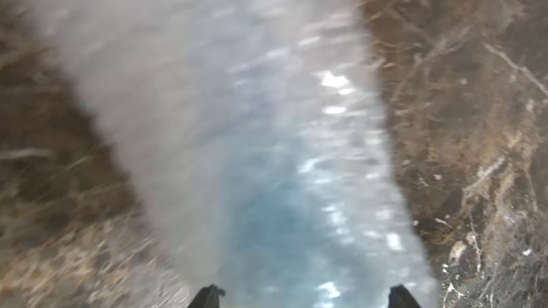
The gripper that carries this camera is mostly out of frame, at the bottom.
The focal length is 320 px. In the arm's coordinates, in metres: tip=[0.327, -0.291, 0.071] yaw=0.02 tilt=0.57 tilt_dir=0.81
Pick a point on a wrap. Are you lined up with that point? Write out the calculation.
Wrap: pixel (275, 215)
Where the gripper would land: (251, 232)
Offset right in the picture ≈ 0.012 m
Offset up in the picture ≈ 0.007 m
Picture right, in the arm's axes = (cos(yaw), sin(yaw)) = (cos(0.02), sin(0.02)) = (1.000, 0.020)
Picture up, in the arm's axes = (-sin(yaw), cos(yaw)) = (-0.020, 1.000)
Move = offset right × picture right + offset up × picture up = 0.012 × (1.000, 0.020) + 0.007 × (-0.020, 1.000) = (0.012, 0.007) m
Goal = tip + move = (0.327, -0.291) + (0.012, 0.007) = (0.339, -0.284) m
Length of the move = √(0.012² + 0.007²) = 0.014 m
Lined up (within 0.02 m)? 0.014 < 0.02, so yes
